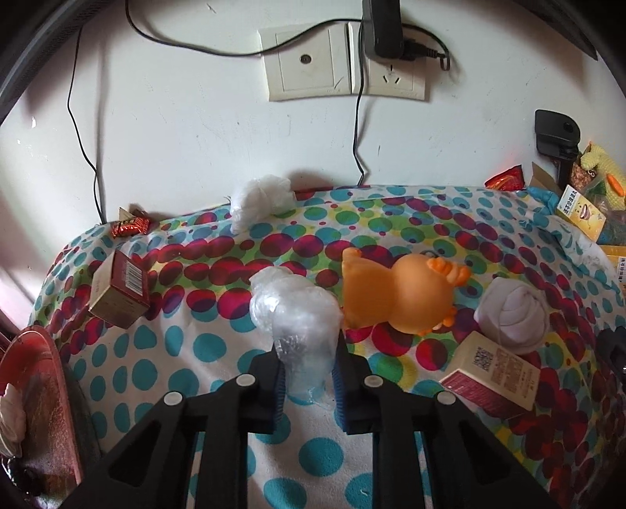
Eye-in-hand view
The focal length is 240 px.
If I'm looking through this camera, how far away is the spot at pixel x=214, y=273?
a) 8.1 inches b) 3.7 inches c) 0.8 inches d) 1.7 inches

a)

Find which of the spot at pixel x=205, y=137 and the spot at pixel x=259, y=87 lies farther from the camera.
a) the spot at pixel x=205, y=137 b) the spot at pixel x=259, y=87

a)

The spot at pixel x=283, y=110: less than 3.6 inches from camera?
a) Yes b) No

b)

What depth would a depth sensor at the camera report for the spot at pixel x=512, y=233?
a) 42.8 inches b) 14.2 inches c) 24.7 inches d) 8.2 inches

d)

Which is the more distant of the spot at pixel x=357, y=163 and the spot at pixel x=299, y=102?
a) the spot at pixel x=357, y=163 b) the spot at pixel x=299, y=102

a)

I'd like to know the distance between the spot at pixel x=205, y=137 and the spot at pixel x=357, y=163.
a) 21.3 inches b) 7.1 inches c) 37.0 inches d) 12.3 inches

b)

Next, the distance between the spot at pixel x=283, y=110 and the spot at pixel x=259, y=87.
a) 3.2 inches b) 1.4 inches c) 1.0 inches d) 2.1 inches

b)

